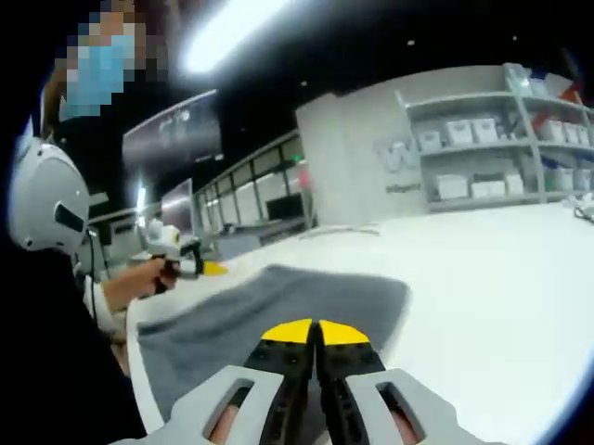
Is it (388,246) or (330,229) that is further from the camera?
(330,229)

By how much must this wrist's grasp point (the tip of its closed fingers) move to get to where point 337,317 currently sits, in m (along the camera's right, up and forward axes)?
(0.027, -0.062, 0.118)

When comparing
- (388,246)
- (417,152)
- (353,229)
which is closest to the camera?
(388,246)

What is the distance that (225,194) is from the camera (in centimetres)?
566.7

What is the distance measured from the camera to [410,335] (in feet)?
0.595

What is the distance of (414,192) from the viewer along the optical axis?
2622 mm

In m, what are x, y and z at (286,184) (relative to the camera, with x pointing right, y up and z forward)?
(-0.522, 1.082, 4.429)

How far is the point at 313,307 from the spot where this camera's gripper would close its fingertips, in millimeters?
169

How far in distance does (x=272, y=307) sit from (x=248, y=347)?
9.8 centimetres

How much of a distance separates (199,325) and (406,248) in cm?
51.7

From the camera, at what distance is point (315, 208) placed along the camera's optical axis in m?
3.375

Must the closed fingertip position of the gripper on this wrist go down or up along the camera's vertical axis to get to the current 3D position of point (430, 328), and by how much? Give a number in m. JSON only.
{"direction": "down", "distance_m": 0.060}

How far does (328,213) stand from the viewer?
10.724 feet

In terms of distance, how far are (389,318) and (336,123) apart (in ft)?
10.684

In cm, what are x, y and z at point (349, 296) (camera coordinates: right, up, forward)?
(6.4, -10.4, 29.7)

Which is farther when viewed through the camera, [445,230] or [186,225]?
[186,225]

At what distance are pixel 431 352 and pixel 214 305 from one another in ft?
1.134

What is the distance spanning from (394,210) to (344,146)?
1283 mm

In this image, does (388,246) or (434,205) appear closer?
(388,246)

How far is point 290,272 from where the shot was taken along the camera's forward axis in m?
0.432

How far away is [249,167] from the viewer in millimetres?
4978

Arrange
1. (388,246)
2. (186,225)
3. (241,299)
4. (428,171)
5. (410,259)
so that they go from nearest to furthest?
(241,299)
(410,259)
(388,246)
(186,225)
(428,171)

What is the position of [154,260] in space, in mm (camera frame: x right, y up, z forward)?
(-313, -59, 306)

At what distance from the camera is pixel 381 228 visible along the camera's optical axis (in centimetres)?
85.5

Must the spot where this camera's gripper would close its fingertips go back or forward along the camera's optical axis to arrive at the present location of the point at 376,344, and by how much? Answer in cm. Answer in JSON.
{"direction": "forward", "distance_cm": 4.8}

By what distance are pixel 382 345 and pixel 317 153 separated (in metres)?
3.291

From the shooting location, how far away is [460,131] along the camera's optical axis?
1462 mm
